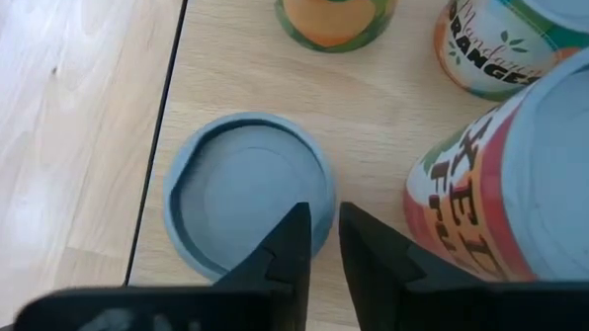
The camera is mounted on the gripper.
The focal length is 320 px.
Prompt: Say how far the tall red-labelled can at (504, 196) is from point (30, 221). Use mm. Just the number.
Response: 260

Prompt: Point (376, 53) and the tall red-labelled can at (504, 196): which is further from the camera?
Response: point (376, 53)

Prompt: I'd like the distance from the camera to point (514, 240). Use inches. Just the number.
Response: 2.5

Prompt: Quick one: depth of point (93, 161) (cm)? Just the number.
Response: 21.2

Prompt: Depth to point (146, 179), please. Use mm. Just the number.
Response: 207

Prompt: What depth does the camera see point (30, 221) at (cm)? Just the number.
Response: 20.8

